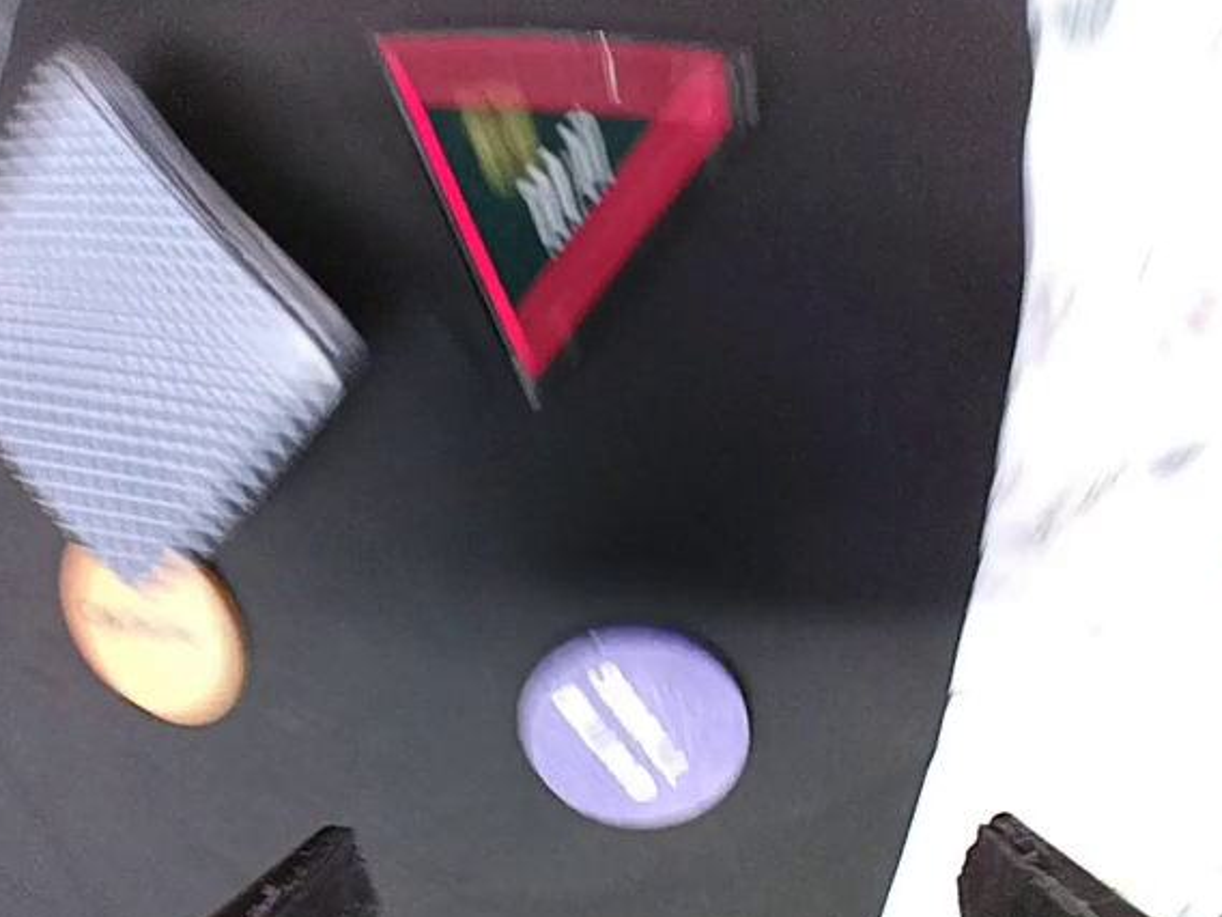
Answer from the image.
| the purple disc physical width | 4.8 cm |
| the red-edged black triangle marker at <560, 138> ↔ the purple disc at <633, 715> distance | 11.3 cm |
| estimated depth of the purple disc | 14.7 cm |
